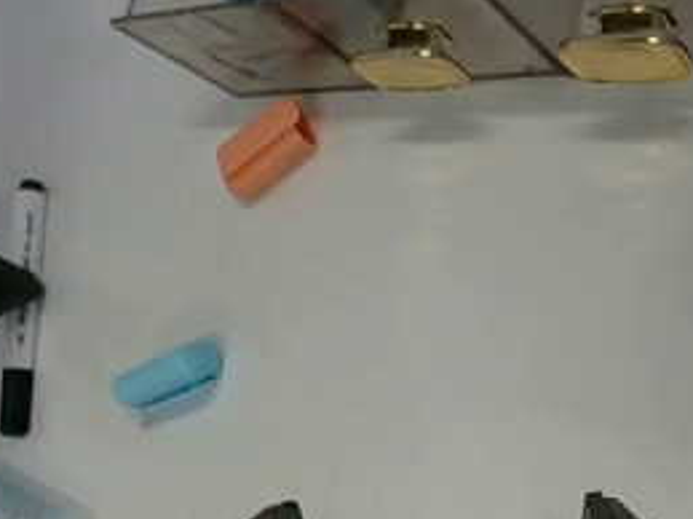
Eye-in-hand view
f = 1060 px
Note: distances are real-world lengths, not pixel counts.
dist pixel 111,41 to pixel 54,228: 9.2 centimeters
dist pixel 445,81 to pixel 464,38: 1.7 centimeters
dist pixel 691,389 to pixel 499,429: 6.5 centimeters
